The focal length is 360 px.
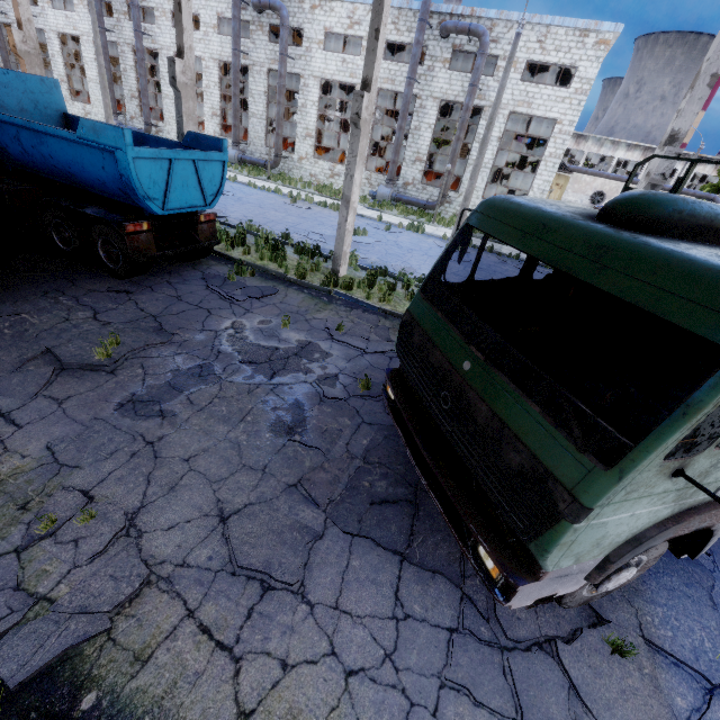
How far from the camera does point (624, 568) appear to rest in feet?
11.7

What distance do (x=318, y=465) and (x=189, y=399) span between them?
2.39 metres

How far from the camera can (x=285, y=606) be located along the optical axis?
3490 mm

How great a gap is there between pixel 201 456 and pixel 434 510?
10.4 ft

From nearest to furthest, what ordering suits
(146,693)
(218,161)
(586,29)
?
(146,693) → (218,161) → (586,29)

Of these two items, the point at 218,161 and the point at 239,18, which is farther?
the point at 239,18

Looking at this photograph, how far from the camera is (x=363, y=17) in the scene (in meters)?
23.4

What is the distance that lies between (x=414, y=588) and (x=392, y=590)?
0.25 metres

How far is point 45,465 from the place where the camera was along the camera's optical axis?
429 centimetres

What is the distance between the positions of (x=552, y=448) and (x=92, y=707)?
12.8ft

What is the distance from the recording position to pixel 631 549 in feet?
9.36

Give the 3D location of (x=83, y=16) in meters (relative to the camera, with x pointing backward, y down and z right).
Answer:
(-30.78, -29.39, -23.61)

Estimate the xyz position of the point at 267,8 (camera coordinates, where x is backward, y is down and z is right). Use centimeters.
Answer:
(-2425, -2368, -625)

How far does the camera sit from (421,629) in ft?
11.6

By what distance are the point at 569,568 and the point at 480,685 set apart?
144cm

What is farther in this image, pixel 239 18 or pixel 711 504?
pixel 239 18

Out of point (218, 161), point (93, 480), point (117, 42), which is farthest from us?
point (117, 42)

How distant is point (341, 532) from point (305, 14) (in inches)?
1293

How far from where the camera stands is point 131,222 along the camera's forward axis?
25.9ft

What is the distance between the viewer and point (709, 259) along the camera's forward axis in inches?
88.1

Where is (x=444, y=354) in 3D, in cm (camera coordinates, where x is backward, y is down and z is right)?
(-363, -5, 86)

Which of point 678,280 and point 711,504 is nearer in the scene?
point 678,280

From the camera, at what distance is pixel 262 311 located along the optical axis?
866cm
